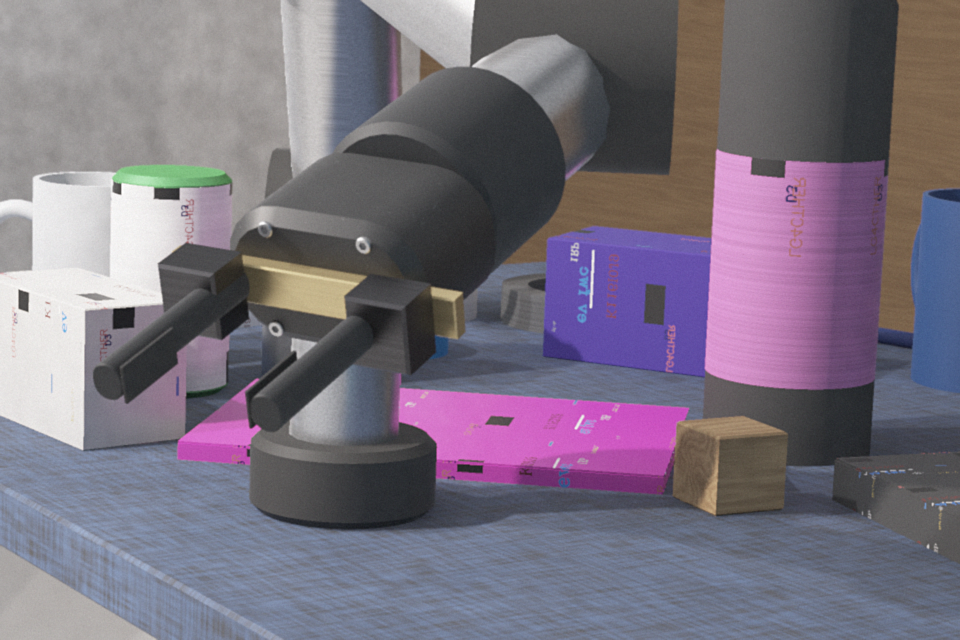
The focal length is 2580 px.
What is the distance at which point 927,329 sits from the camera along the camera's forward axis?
60.15 inches

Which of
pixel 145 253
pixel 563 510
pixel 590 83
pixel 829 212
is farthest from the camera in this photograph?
pixel 145 253

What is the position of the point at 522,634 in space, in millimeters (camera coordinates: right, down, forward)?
(17, 123, 1007)

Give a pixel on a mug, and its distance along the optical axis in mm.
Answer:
(937,292), 1518 mm

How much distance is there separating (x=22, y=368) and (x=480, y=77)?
55.6cm

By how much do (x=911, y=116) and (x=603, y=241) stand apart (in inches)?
126.41

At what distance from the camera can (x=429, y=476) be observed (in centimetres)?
117.5

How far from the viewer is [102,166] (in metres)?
5.211

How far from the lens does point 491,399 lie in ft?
4.600

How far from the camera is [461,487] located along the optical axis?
124.1cm

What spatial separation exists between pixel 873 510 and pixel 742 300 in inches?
5.97

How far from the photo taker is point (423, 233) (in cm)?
76.9

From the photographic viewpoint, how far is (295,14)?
1.065m

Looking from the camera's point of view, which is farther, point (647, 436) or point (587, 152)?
point (647, 436)

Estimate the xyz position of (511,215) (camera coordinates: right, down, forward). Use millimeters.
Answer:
(10, -33, 816)

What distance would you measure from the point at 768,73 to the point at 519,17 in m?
0.414

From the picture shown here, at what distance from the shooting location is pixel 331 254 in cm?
77.1

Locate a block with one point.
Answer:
(730, 465)

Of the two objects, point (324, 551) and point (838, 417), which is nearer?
point (324, 551)
